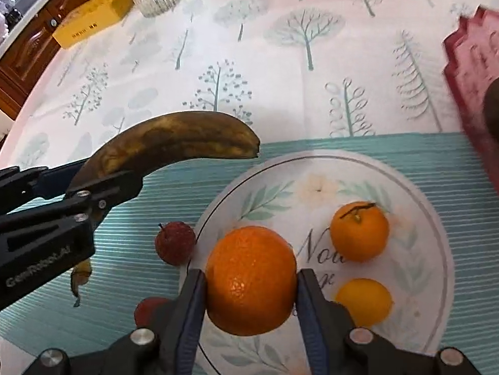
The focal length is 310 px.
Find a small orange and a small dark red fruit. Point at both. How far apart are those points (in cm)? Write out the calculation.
Small orange: at (360, 228), depth ≈ 18.1 cm
Small dark red fruit: at (174, 244), depth ≈ 22.3 cm
Gap in the image plane ≈ 12.5 cm
Depth gap = 22.3 − 18.1 = 4.2 cm
Distance = √(gap in the image plane² + depth gap²) = √(12.5² + 4.2²) = 13.2 cm
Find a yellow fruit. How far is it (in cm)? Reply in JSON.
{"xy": [368, 302], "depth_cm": 16.7}
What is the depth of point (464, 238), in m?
0.184
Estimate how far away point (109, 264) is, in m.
0.262
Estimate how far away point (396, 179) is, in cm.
22.0
